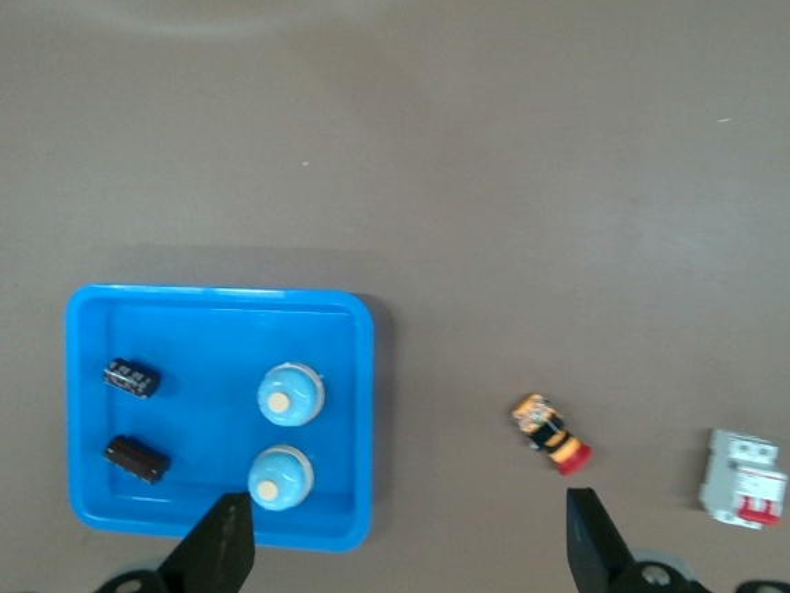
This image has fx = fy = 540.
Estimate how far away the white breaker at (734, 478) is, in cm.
45.8
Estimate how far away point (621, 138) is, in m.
0.503
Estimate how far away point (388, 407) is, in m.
0.548
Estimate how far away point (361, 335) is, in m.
0.515
